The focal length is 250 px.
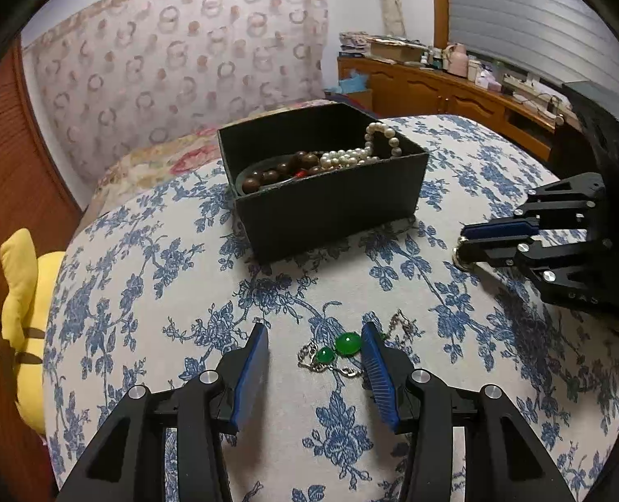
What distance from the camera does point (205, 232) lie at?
0.195 m

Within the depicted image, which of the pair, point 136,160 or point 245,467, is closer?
point 245,467

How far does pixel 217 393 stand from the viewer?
0.229 ft

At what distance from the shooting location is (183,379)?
4.63 inches

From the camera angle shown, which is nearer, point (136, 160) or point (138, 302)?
point (138, 302)

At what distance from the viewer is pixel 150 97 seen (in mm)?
1327

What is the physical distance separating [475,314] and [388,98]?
1850mm

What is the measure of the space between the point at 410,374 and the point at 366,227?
12.1cm

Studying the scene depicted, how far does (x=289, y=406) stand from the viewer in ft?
0.352

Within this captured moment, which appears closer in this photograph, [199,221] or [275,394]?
[275,394]

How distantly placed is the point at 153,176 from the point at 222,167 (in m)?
0.877

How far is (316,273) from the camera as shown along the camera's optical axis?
0.522ft

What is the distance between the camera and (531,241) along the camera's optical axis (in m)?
0.112

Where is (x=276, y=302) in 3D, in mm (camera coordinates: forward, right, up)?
(148, -20, -30)

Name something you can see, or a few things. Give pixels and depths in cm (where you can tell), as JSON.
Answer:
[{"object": "pearl string", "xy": [356, 152]}, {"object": "yellow soft toy", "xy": [23, 314]}, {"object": "patterned headboard", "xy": [172, 69]}, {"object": "black open box", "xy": [328, 192], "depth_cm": 14.1}, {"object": "wooden cabinet", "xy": [459, 89], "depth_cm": 99.9}]

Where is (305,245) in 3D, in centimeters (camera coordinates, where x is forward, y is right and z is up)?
(16.7, -0.2, 0.4)

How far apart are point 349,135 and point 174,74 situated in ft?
6.223

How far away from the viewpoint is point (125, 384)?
0.113 m
